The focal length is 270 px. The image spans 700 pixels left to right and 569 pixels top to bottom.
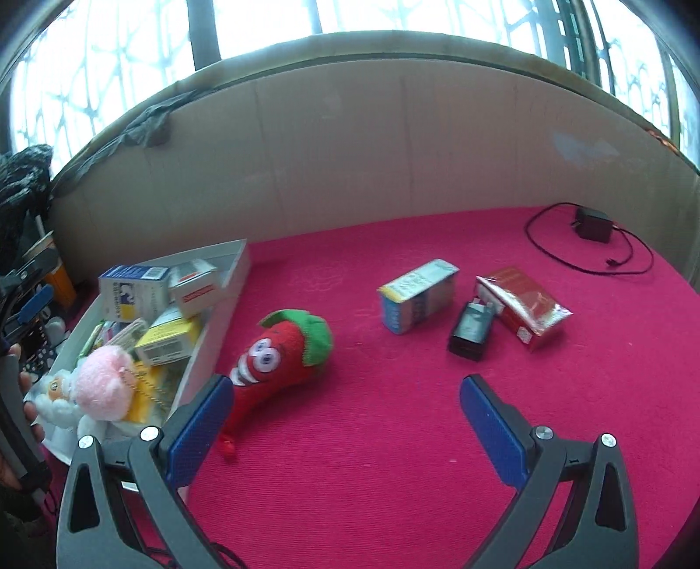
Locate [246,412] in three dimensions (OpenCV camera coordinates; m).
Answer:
(-0.072, 0.083, 0.172)

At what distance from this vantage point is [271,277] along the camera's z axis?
32.2 centimetres

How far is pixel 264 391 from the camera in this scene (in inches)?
6.70

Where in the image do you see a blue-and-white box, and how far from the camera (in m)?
[416,302], 0.209 m

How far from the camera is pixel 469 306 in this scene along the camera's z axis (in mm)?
204

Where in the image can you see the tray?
[228, 307]

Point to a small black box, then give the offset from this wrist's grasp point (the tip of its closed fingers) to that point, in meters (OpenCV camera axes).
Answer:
[473, 328], offset (0.094, -0.012, 0.058)

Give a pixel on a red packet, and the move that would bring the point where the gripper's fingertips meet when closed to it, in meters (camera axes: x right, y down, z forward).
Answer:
(521, 302), offset (0.147, -0.031, 0.065)

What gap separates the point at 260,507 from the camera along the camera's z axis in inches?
4.82

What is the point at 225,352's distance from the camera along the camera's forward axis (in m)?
0.232

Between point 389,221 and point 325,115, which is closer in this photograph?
point 325,115

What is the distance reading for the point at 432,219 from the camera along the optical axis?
0.387 metres

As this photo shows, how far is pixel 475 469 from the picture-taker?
0.407 ft

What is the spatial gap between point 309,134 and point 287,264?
0.601 ft

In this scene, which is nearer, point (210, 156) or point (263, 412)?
point (263, 412)

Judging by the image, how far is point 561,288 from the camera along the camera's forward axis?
228 mm

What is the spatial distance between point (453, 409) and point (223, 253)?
322 mm

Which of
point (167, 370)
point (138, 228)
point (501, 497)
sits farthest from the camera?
point (138, 228)

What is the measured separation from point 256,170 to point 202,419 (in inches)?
13.96

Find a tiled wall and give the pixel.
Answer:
[372,145]

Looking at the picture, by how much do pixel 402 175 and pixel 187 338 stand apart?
0.346m

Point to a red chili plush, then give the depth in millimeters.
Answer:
(280,350), 171 millimeters

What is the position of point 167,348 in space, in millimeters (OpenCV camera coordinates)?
(-140, 41, 175)
